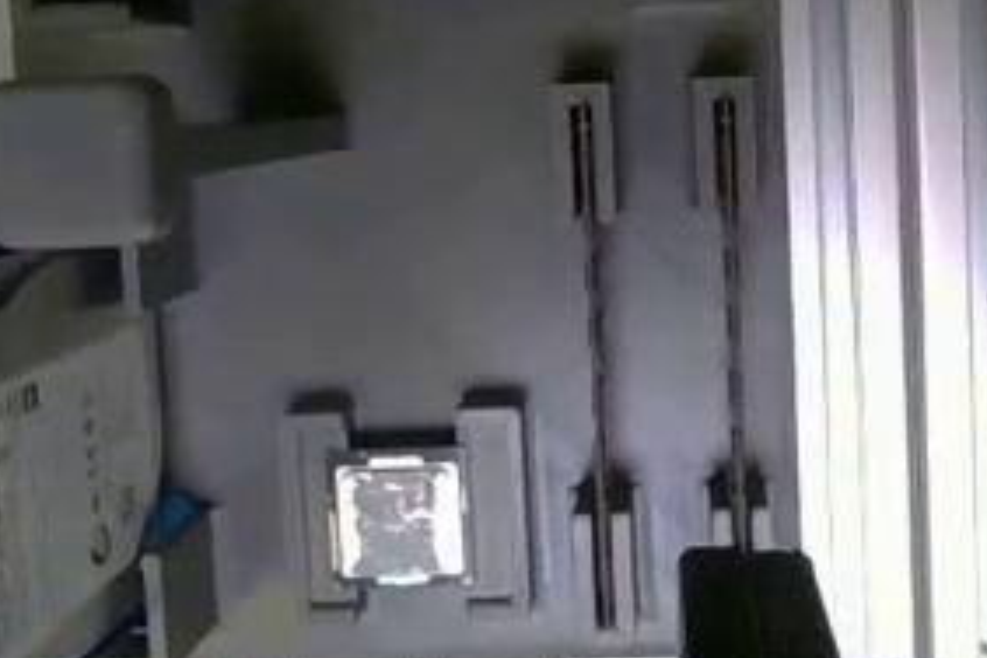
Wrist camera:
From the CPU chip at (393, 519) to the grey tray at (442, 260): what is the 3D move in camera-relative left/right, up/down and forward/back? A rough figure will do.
0 inches to the right, 3 inches up, 0 inches forward
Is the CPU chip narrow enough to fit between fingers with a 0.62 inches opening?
no
